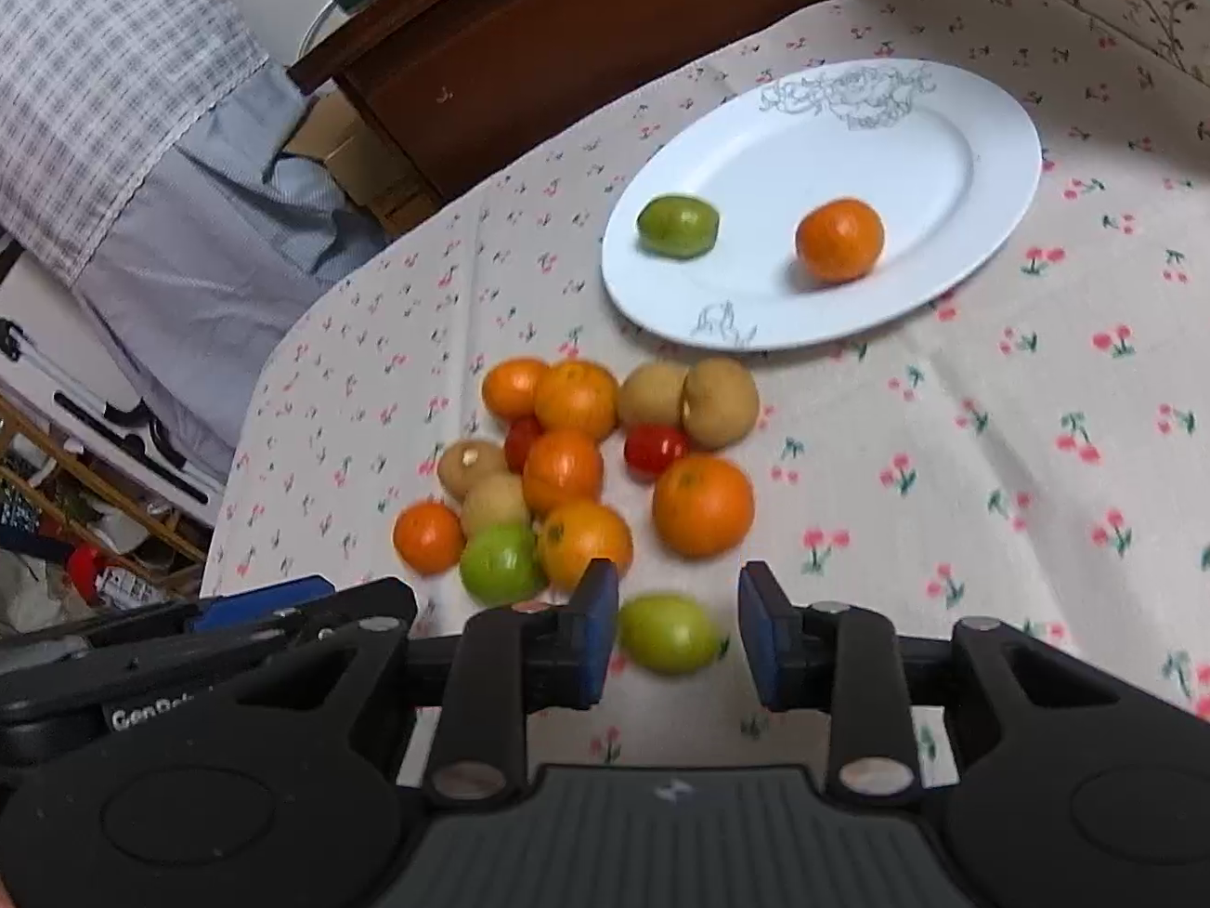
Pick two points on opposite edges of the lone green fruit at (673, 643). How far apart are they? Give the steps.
Physical span ≈ 2.4 cm
Opposite edges: (673, 592), (673, 677)
Span in pixels = 677 - 592 = 85 px
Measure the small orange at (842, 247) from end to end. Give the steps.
Physical span ≈ 3.1 cm
Opposite edges: (823, 203), (857, 280)
Span in pixels = √((857 - 823)² + (280 - 203)²) = 84 px
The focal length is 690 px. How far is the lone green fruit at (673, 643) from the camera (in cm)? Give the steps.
Distance = focal length × physical span / span in pixels = 690 × 2.4 / 85 = 19.5 cm
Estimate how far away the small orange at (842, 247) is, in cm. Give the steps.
Distance = focal length × physical span / span in pixels = 690 × 3.1 / 84 = 25.5 cm
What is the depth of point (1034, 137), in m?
0.241
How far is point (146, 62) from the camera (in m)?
0.486
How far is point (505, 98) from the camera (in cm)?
48.1
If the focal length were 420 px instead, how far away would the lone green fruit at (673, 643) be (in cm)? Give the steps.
Distance = focal length × physical span / span in pixels = 420 × 2.4 / 85 = 11.9 cm
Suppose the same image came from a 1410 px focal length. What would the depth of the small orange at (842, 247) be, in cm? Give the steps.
Distance = focal length × physical span / span in pixels = 1410 × 3.1 / 84 = 52.0 cm
